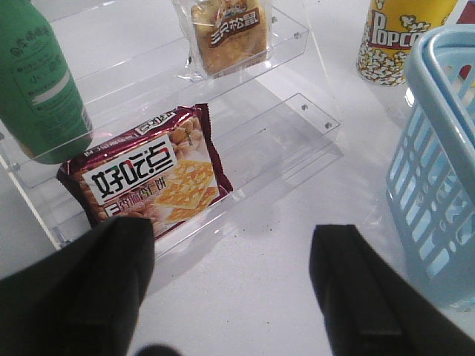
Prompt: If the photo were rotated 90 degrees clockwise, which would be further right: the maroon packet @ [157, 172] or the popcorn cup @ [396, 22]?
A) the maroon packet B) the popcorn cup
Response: B

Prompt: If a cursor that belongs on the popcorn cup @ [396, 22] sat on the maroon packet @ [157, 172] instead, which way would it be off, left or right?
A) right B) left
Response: B

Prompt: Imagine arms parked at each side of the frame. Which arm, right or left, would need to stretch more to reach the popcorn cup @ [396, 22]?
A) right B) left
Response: B

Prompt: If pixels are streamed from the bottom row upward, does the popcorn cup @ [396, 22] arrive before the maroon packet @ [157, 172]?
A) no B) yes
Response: A

